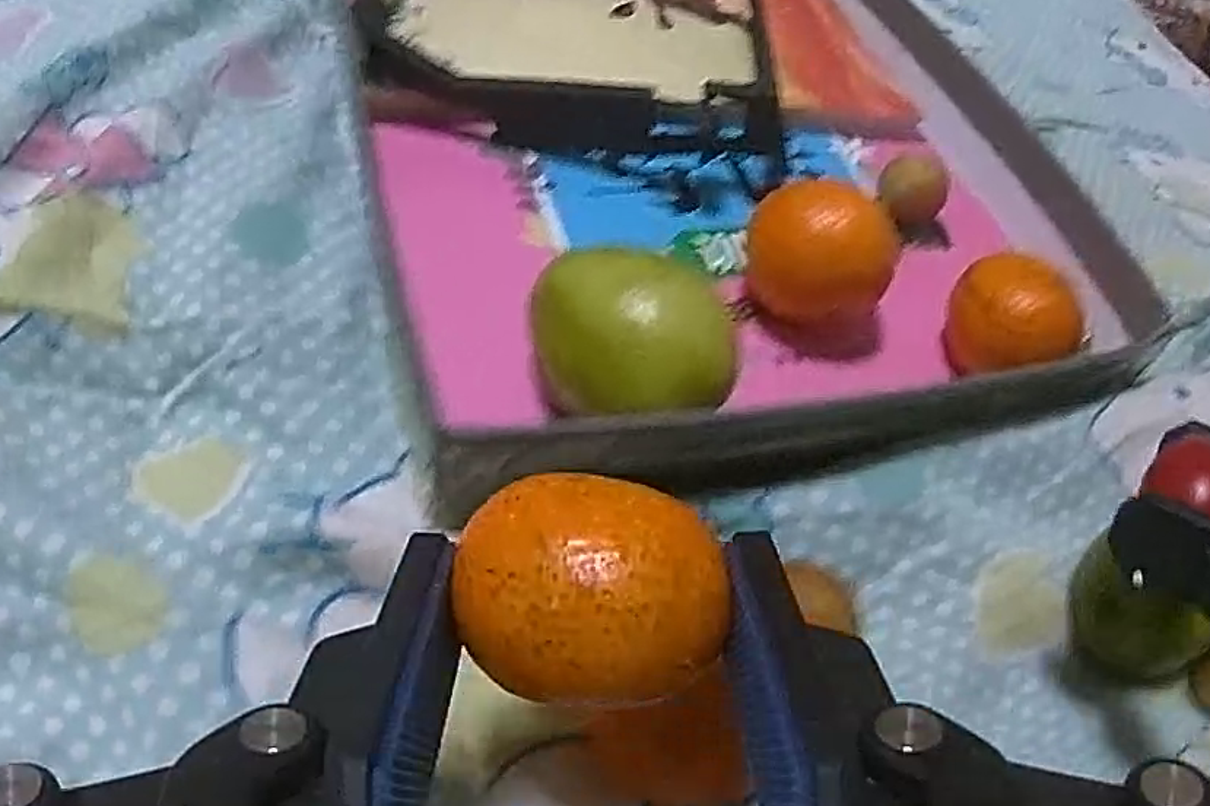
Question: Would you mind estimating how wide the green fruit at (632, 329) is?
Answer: 0.042 metres

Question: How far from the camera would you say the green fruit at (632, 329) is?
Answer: 0.179 metres

